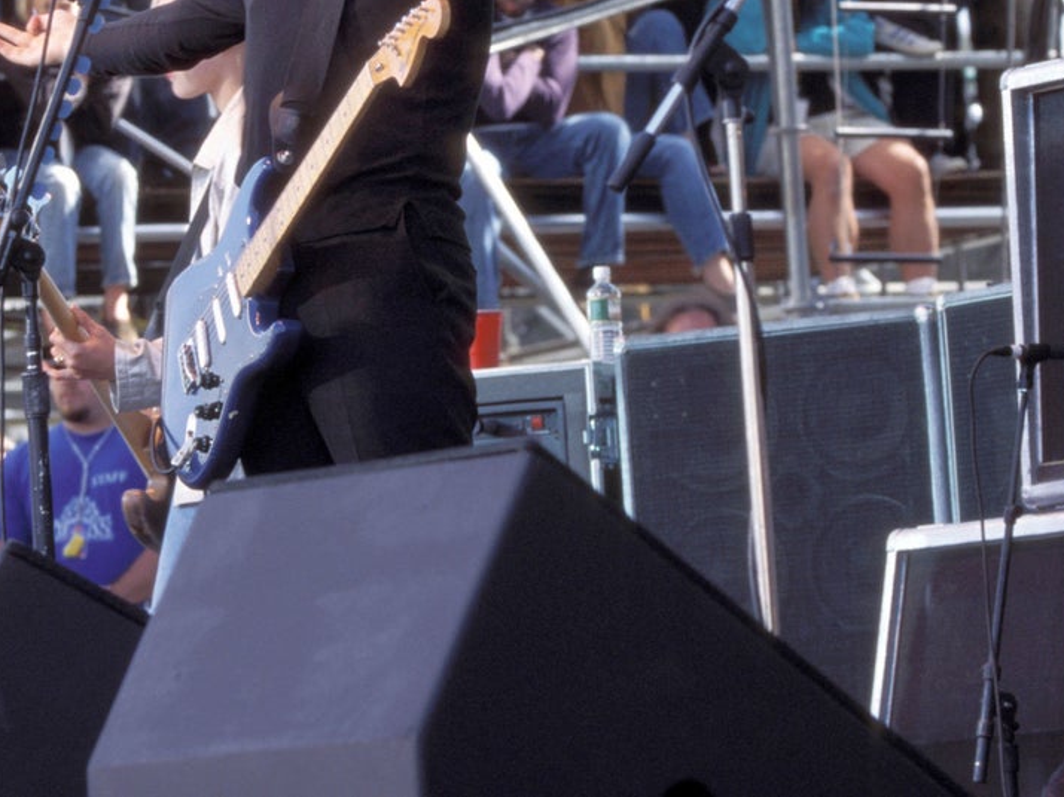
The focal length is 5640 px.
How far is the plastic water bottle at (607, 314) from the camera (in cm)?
1209.4
